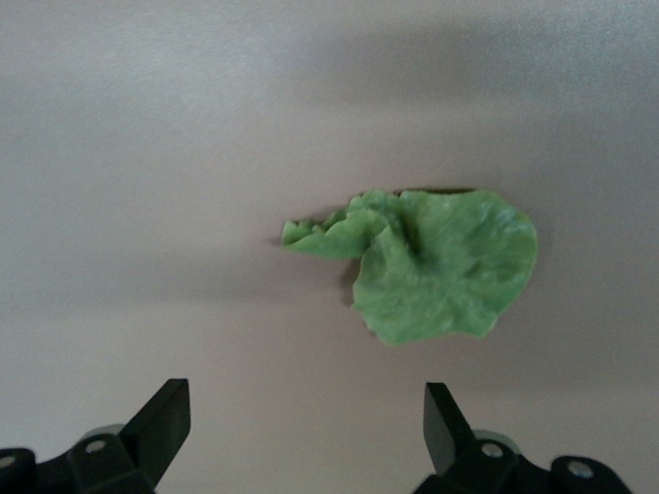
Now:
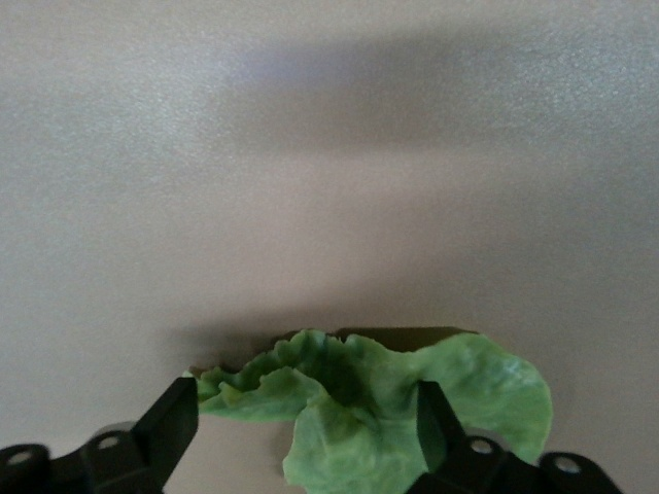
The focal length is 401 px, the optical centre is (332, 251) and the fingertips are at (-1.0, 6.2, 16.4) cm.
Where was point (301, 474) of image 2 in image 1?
[365, 292]
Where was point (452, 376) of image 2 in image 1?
[471, 222]
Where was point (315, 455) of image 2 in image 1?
[377, 273]
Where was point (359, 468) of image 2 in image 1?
[407, 283]
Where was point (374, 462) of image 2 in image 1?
[417, 280]
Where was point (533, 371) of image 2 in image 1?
[526, 219]
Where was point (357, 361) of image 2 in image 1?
[408, 208]
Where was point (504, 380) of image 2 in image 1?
[505, 226]
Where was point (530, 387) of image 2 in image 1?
[523, 231]
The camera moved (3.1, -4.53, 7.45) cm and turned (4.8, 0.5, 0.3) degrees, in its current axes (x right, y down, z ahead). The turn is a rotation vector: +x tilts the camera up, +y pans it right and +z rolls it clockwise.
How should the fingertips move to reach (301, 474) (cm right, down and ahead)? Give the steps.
In image 1: (365, 292)
Lens distortion: small
Corrected for the turn = (365, 292) rotated by (-4.8, -0.5, -0.3) degrees = (362, 326)
Shift in y = 326 - 474 = -148 px
Pixels from centre = 326 - 251 = 75 px
Depth = (focal length × move down - pixels from centre × move ahead) / shift = (401 × (-4.53) - 75 × 7.45) / (-148) = (-1816.53 - 558.75) / (-148) = -2375.28 / (-148) = 16.0 cm
Right of the camera ≈ -1.3 cm
Down from the camera ≈ 9.0 cm
Offset = (right, down, depth) - fingertips = (-1.3, 9.0, 16.0) - (-1.0, 6.2, 16.4) = (-0.3, 2.8, -0.4) cm
Would the fingertips close on that exact spot? no
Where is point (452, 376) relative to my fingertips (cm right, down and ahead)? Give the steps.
In image 1: (471, 222)
Lens distortion: small
Corrected for the turn = (471, 222) rotated by (-4.8, -0.5, -0.3) degrees = (467, 255)
Shift in y = 255 - 376 = -121 px
Pixels from centre = 255 - 251 = 4 px
Depth = (focal length × move down - pixels from centre × move ahead) / shift = (401 × (-4.53) - 4 × 7.45) / (-121) = (-1816.53 - 29.8) / (-121) = -1846.33 / (-121) = 15.3 cm
Right of the camera = (x - centre x) × depth / focal length = (452 - 332) × 15.3 / 401 = 4.6 cm
Down from the camera = (y - centre y) × depth / focal length = (376 - 251) × 15.3 / 401 = 4.8 cm
Offset = (right, down, depth) - fingertips = (4.6, 4.8, 15.3) - (-1.0, 6.2, 16.4) = (5.6, -1.4, -1.1) cm
Would the fingertips close on that exact spot? no
